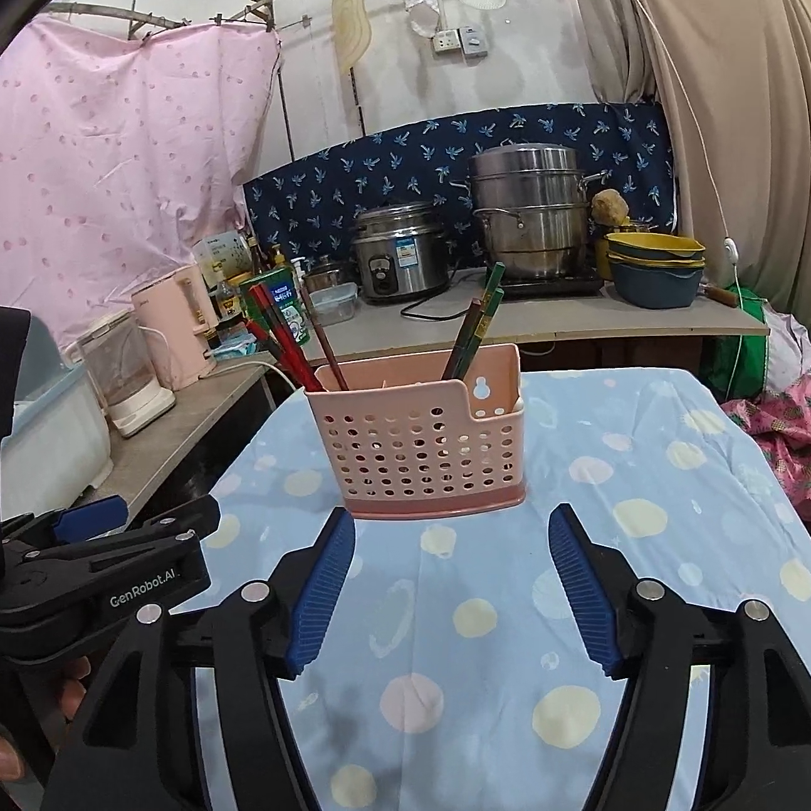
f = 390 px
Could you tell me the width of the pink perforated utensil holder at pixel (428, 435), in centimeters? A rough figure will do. ~18 cm.
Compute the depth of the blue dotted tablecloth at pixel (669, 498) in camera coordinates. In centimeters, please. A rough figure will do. ~34 cm.
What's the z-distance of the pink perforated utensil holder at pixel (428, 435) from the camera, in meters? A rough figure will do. ~0.33 m.
